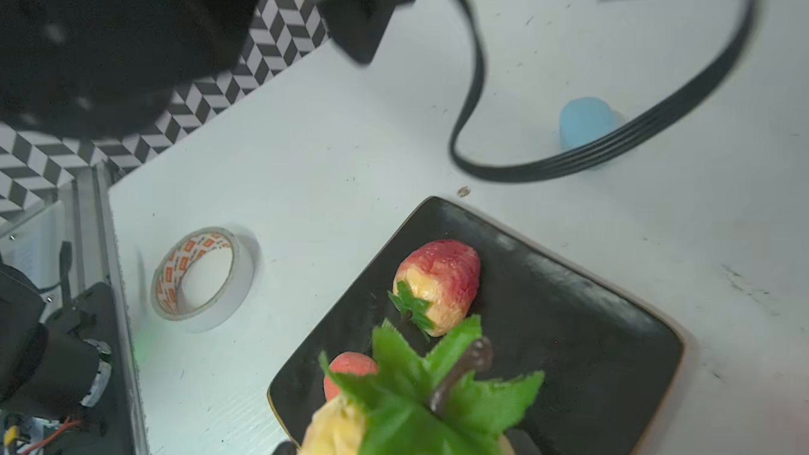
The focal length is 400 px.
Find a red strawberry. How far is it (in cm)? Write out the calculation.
Location: (437, 277)
Endpoints: (410, 255), (468, 308)
Span in pixels = sqrt((468 - 410)^2 + (308 - 255)^2) = 79 px
Actual span ≈ 5.0 cm
Depth = focal length * actual span / span in pixels = 400 * 5.0 / 79 = 25.3 cm
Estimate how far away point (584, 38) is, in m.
0.41
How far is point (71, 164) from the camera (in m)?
0.52
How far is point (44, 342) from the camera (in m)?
0.30
